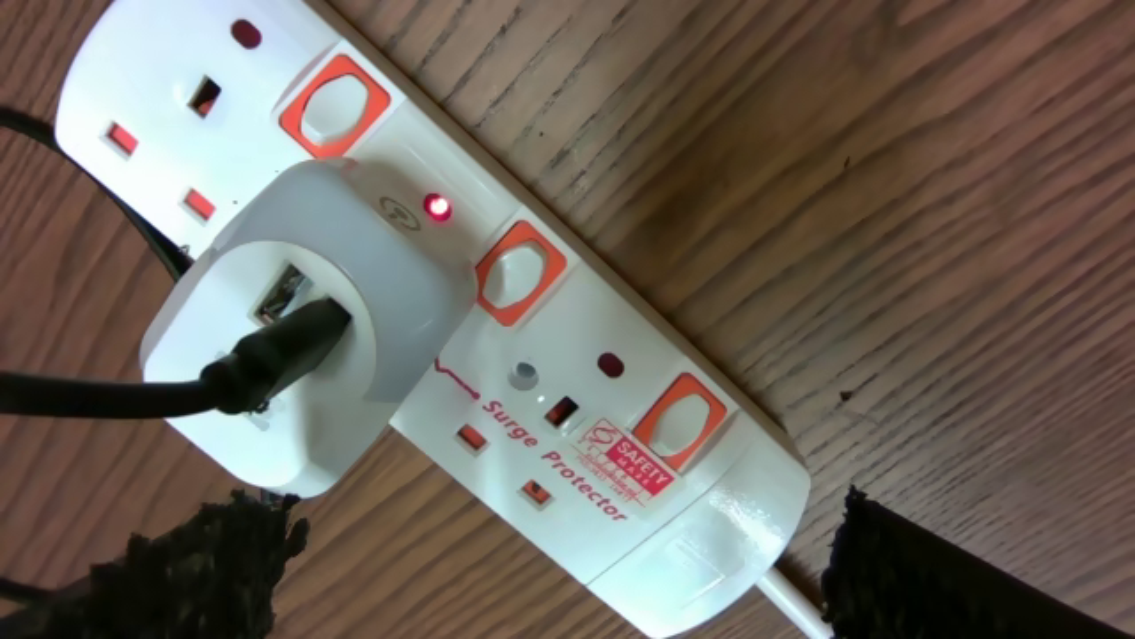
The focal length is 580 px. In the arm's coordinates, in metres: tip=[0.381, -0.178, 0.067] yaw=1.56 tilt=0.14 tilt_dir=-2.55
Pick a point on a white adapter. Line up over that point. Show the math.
White adapter: at (334, 419)
Going straight down, the gripper lands at: (578, 403)
Offset right in the picture ≈ -0.045 m
Offset up in the picture ≈ 0.011 m (measured in the arm's xy plane; from this camera angle, the point appears below the landing spot)
Picture right, in the arm's axes = (cos(yaw), sin(yaw)) = (cos(1.56), sin(1.56)) = (0.011, 1.000)
Picture up, in the arm's axes = (-sin(yaw), cos(yaw)) = (-1.000, 0.011)
Move = offset right * picture right + offset up * picture up = -0.045 * (0.011, 1.000) + 0.011 * (-1.000, 0.011) = (-0.011, -0.045) m
Target = tip + move = (0.381, -0.178) + (-0.011, -0.045) = (0.370, -0.223) m
Distance to move = sqrt((-0.011)^2 + (-0.045)^2) = 0.046 m
Already lined up (within 0.02 m)? 0.046 >= 0.02, so no
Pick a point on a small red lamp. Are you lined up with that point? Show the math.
Small red lamp: at (437, 210)
Going straight down, the gripper lands at: (578, 403)
Offset right in the picture ≈ -0.032 m
Offset up in the picture ≈ 0.046 m
Picture right, in the arm's axes = (cos(yaw), sin(yaw)) = (cos(1.56), sin(1.56)) = (0.011, 1.000)
Picture up, in the arm's axes = (-sin(yaw), cos(yaw)) = (-1.000, 0.011)
Move = offset right * picture right + offset up * picture up = -0.032 * (0.011, 1.000) + 0.046 * (-1.000, 0.011) = (-0.046, -0.031) m
Target = tip + move = (0.381, -0.178) + (-0.046, -0.031) = (0.335, -0.209) m
Distance to move = sqrt((-0.046)^2 + (-0.031)^2) = 0.055 m
Lined up (within 0.02 m)? 0.055 >= 0.02, so no
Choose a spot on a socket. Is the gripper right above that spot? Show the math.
Socket: at (586, 442)
Going straight down, the gripper lands at: (578, 403)
Offset right in the picture ≈ 0.002 m
Offset up in the picture ≈ -0.010 m
Picture right, in the arm's axes = (cos(yaw), sin(yaw)) = (cos(1.56), sin(1.56)) = (0.011, 1.000)
Picture up, in the arm's axes = (-sin(yaw), cos(yaw)) = (-1.000, 0.011)
Move = offset right * picture right + offset up * picture up = 0.002 * (0.011, 1.000) + (-0.010) * (-1.000, 0.011) = (0.010, 0.002) m
Target = tip + move = (0.381, -0.178) + (0.010, 0.002) = (0.391, -0.176) m
Distance to move = sqrt(0.010^2 + 0.002^2) = 0.010 m
Lined up (within 0.02 m)? 0.010 < 0.02, so yes
